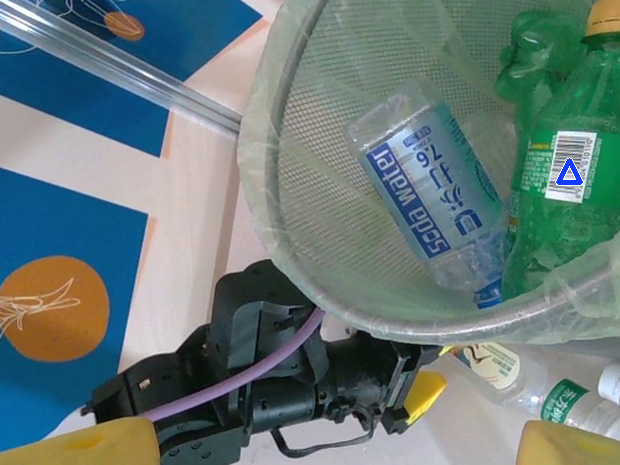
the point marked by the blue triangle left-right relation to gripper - right
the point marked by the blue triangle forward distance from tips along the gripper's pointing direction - 150 mm
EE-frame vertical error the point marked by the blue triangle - 13 mm up
